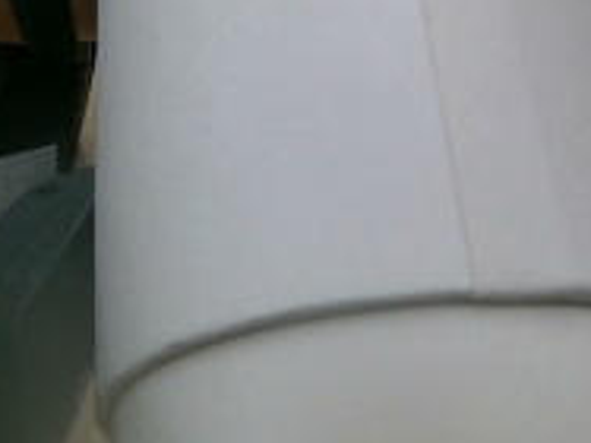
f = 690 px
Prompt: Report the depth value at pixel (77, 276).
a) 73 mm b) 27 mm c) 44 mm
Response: a

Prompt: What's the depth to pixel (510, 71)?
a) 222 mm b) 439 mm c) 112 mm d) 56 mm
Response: d

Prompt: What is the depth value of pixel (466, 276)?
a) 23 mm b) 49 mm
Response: b

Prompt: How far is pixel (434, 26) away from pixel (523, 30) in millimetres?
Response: 9 mm

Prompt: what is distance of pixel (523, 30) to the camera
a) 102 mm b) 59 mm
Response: b

